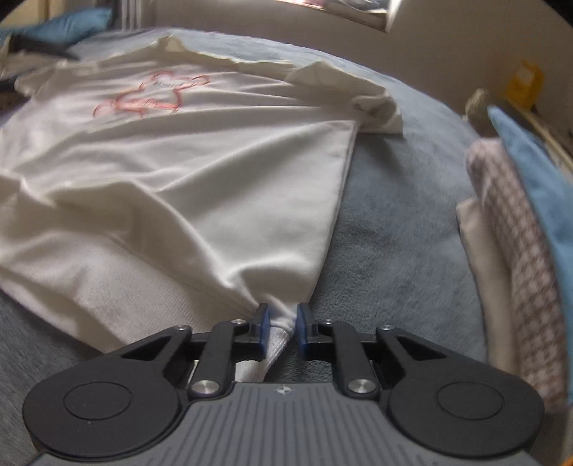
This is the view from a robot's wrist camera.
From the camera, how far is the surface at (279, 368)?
approx. 5.5 in
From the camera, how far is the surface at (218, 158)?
approx. 8.7 in
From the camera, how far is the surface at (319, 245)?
approx. 7.7 in
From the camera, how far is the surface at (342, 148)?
approx. 10.8 in
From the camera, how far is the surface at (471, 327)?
approx. 7.2 in
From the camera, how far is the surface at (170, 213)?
approx. 6.7 in
